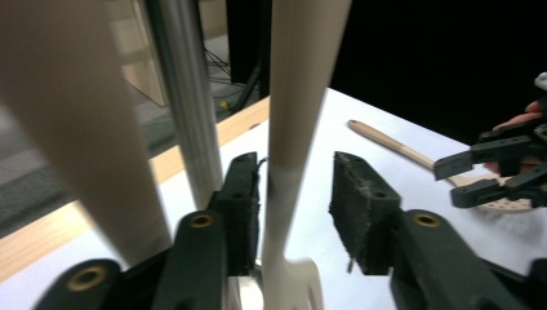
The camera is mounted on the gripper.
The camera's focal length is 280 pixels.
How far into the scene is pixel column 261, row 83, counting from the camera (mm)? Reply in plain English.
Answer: From the lens, pixel column 261, row 83 is about 1567 mm away.
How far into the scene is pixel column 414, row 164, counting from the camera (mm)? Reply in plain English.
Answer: From the lens, pixel column 414, row 164 is about 486 mm away.
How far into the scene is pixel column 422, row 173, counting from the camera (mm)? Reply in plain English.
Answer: From the lens, pixel column 422, row 173 is about 470 mm away.
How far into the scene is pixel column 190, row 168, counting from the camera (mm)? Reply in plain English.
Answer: From the lens, pixel column 190, row 168 is about 129 mm away.
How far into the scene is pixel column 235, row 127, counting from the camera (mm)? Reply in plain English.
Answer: From the lens, pixel column 235, row 127 is about 587 mm away.
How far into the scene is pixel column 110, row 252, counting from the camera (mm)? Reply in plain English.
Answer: From the lens, pixel column 110, row 252 is about 354 mm away.
